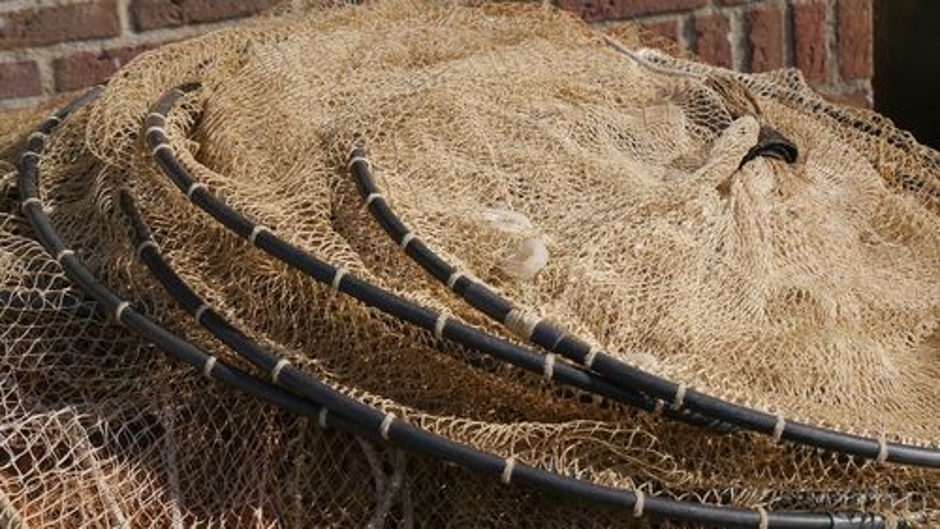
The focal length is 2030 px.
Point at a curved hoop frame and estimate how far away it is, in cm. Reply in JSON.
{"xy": [393, 428], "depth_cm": 156.0}
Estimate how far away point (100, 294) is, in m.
1.685
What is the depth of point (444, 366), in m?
1.611
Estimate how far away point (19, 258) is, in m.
1.749
